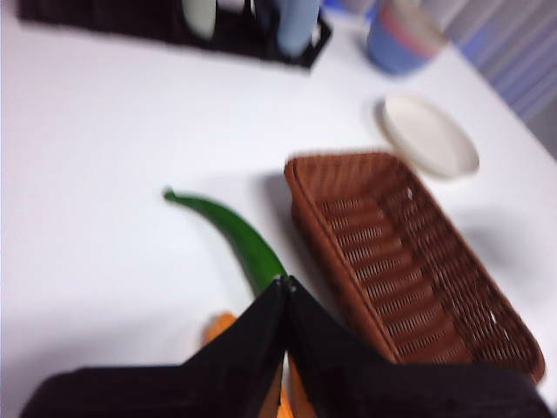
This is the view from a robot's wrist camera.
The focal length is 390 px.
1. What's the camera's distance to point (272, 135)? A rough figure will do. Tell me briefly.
Seen from the camera, point (272, 135) lies at a depth of 52 centimetres.
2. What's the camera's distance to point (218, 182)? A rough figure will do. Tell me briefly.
Seen from the camera, point (218, 182) lies at a depth of 43 centimetres.
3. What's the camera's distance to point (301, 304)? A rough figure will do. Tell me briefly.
Seen from the camera, point (301, 304) lies at a depth of 11 centimetres.
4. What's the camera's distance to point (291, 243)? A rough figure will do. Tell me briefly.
Seen from the camera, point (291, 243) lies at a depth of 42 centimetres.
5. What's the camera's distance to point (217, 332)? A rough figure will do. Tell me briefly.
Seen from the camera, point (217, 332) lies at a depth of 30 centimetres.
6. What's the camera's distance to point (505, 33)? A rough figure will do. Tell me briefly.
Seen from the camera, point (505, 33) lies at a depth of 117 centimetres.
